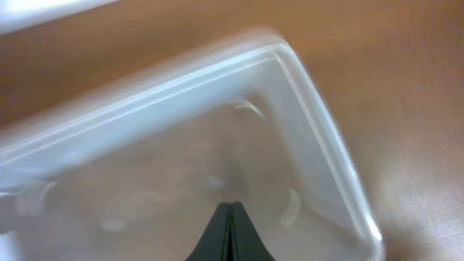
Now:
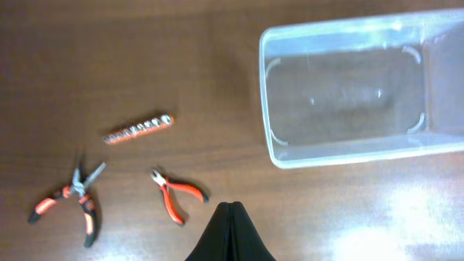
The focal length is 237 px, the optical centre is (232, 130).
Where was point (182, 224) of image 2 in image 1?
out of view
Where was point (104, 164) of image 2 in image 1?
out of view
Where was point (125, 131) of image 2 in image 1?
out of view
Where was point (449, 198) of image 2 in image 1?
out of view
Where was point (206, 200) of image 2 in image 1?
out of view
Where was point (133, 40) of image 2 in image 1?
out of view
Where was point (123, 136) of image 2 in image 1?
out of view
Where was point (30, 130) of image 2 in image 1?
out of view
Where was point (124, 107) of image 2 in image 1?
out of view
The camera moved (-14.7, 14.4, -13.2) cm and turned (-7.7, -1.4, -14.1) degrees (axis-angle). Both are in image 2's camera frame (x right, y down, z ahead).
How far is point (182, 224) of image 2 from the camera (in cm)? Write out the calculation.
Same point in image 1: out of view, so can't triangulate
Estimated depth ≈ 41.2 cm
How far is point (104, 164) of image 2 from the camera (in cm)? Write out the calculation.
Same point in image 1: out of view, so can't triangulate
Estimated depth ≈ 41.2 cm
